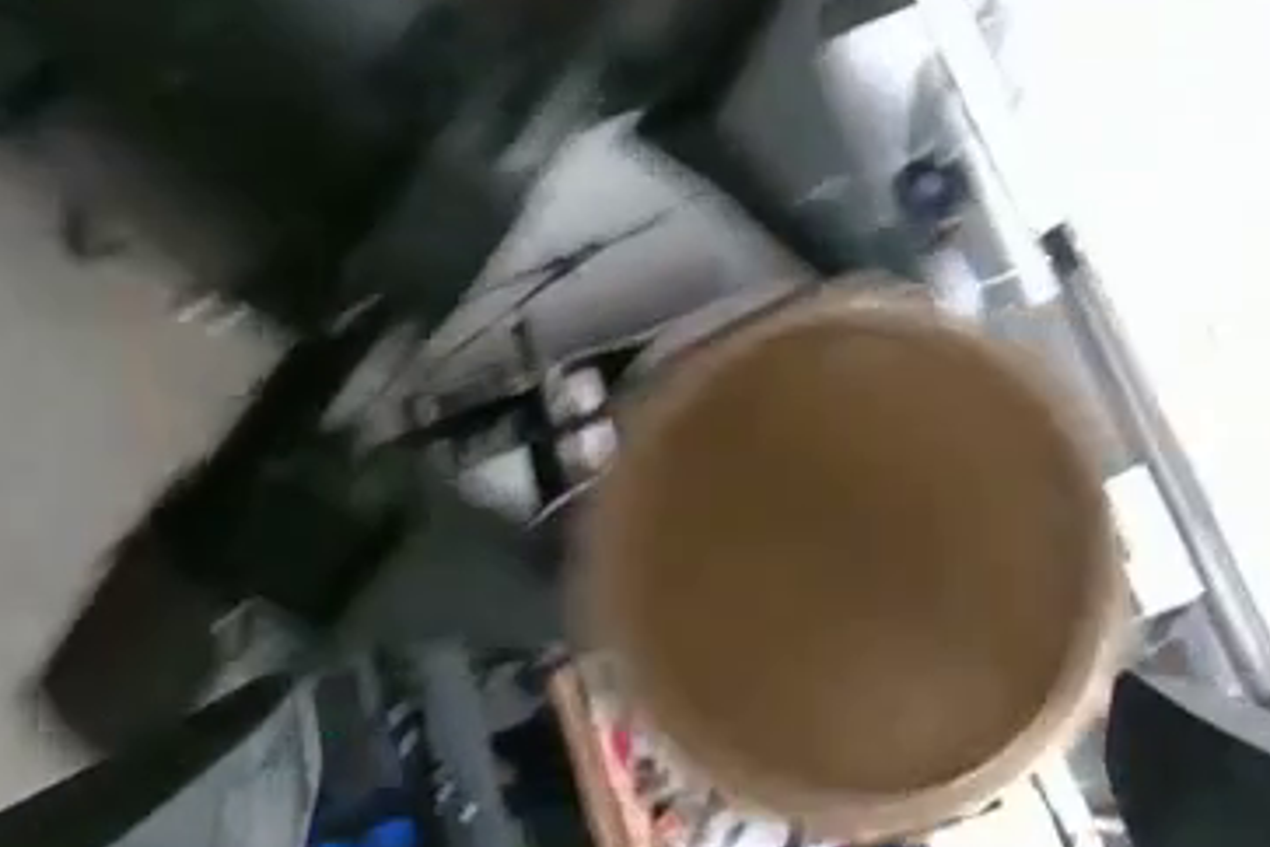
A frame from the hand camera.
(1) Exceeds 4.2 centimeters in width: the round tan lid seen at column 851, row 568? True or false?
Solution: true
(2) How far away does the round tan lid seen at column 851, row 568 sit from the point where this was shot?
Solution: I'd say 0.126 meters.
